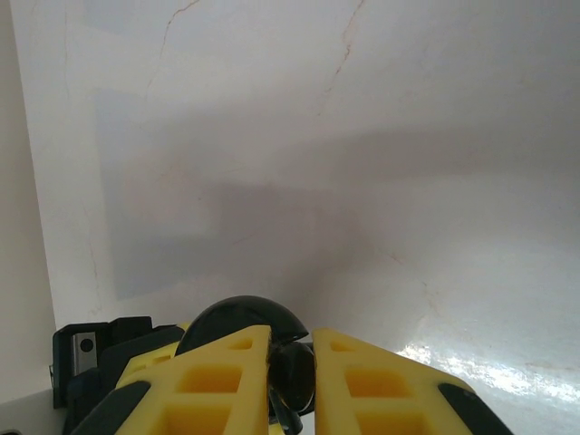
**Would you say the point at [126, 141] is behind the point at [535, 277], depth-wise, from the camera's view? (yes/no)**
Yes.

**For this photo, is the point at [136, 122] or the point at [209, 25] closer to the camera?**
point at [209, 25]

**Next, the distance between the point at [454, 340] and the point at [535, 277]. Use cm.**
4.1

